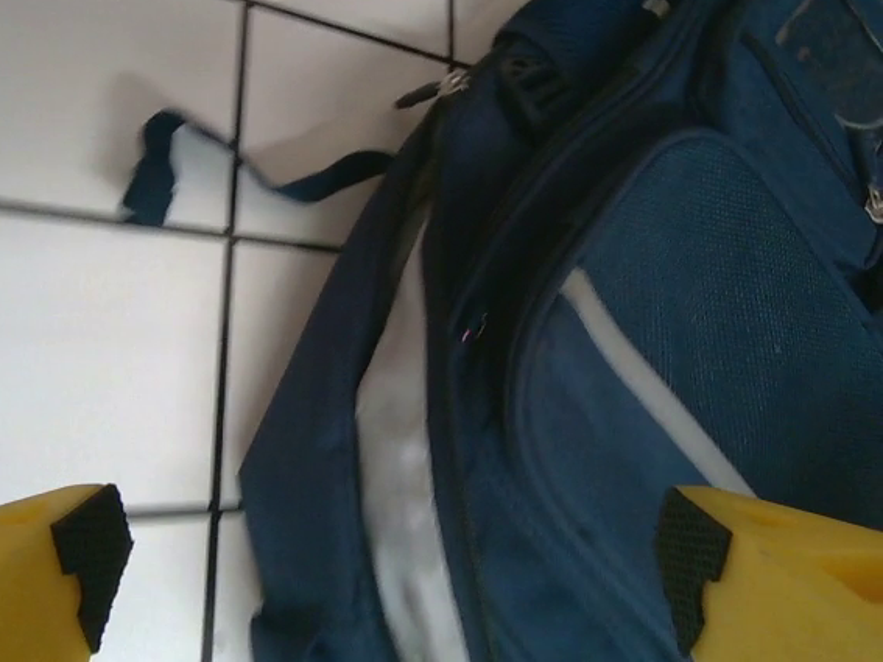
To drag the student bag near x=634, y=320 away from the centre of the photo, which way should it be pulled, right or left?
right
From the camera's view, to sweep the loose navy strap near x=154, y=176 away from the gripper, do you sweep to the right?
no
